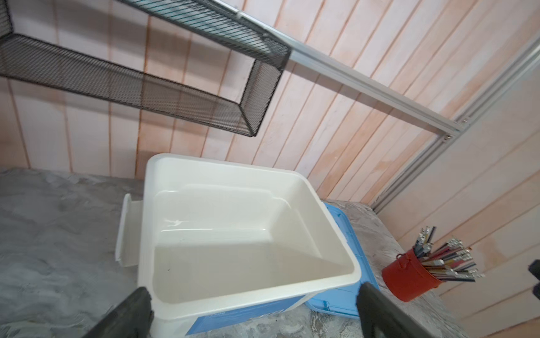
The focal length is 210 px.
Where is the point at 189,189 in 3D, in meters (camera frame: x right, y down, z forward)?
(-0.156, 0.038, 0.392)

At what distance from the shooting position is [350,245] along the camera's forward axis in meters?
0.664

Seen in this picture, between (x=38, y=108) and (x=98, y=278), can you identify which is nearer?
(x=98, y=278)

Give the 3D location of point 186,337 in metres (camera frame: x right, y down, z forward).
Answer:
(-0.134, 0.249, 0.318)

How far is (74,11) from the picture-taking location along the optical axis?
0.968 feet

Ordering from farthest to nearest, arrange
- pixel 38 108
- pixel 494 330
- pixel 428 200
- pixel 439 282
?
pixel 428 200
pixel 494 330
pixel 439 282
pixel 38 108

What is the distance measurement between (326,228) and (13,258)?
20.11 inches

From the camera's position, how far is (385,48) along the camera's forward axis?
51.9 cm

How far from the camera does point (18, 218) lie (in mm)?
324

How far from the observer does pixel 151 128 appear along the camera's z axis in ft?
1.426

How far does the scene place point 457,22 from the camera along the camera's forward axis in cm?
53.9

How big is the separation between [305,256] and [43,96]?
21.67 inches

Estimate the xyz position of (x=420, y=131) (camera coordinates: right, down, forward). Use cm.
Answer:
(49.5, -11.4, 74.9)

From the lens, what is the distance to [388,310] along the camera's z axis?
77 millimetres

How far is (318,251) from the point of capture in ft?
1.362

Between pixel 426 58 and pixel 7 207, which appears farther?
pixel 426 58

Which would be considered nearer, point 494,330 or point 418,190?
point 494,330

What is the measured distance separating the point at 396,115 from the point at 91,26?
744mm

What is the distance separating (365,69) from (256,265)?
1.637 feet

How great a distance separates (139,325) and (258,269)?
406 millimetres

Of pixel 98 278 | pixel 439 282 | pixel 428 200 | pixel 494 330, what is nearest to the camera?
pixel 98 278

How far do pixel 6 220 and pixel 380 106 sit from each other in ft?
2.759

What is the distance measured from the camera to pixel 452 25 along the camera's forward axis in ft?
1.774
